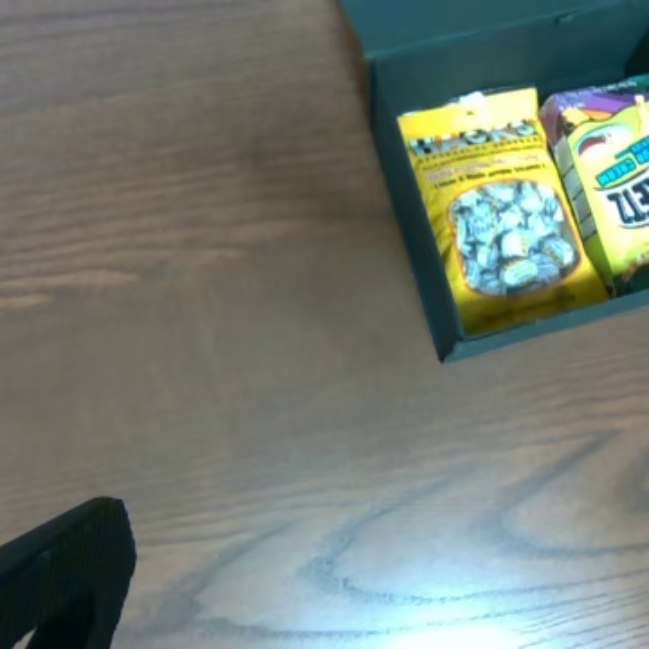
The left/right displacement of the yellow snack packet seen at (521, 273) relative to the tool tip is 80 millimetres right.
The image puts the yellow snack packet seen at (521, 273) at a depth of 374 millimetres.
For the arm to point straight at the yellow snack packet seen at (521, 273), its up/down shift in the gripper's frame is 62 millimetres down.
